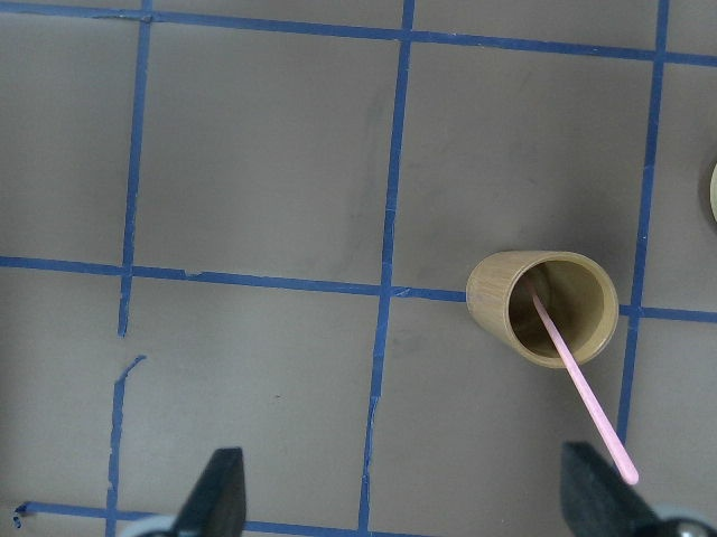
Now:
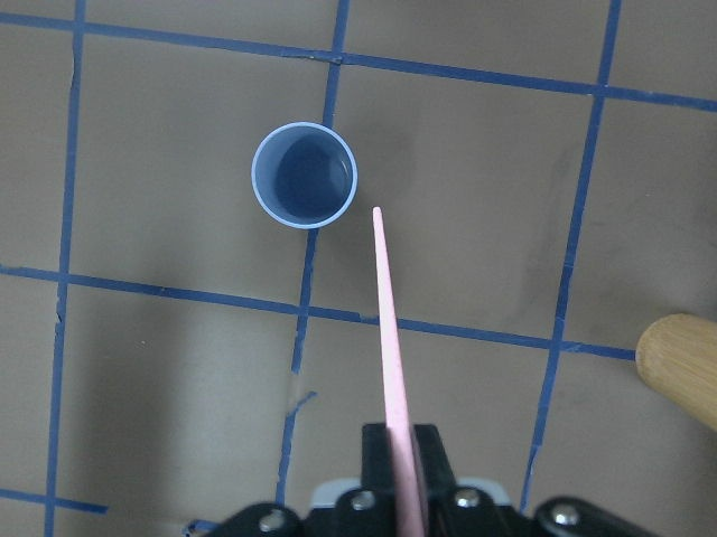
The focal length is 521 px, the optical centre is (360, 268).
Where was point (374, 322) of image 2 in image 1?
[200, 279]
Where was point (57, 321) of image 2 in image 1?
out of view
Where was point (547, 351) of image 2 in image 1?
[377, 298]
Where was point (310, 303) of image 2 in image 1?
[134, 263]
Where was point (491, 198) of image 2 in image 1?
[308, 146]
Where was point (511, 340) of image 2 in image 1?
[340, 289]
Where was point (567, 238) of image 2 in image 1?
[387, 182]
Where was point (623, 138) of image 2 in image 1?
[432, 80]
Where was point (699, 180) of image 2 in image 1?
[510, 118]
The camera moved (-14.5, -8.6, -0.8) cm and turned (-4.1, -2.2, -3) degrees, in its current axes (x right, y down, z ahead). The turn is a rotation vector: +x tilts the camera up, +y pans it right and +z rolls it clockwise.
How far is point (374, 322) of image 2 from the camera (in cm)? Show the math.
Same point in image 1: (200, 279)
Lens distortion: small
Corrected for the turn = (200, 279) rotated by (4.1, 2.2, 3) degrees = (222, 234)
Shift in x = 222 - 374 = -152 px
Pixels from centre = 222 - 360 = -138 px
Depth = (focal length · move right - pixels from centre · move ahead) / shift = (521 · (-14.5) - (-138) · (-0.8)) / (-152) = (-7554.5 - 110.4) / (-152) = -7664.9 / (-152) = 50.4 cm
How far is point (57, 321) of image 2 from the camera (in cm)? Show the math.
Same point in image 1: out of view, so can't triangulate
Depth by eye ≈ 51.8 cm
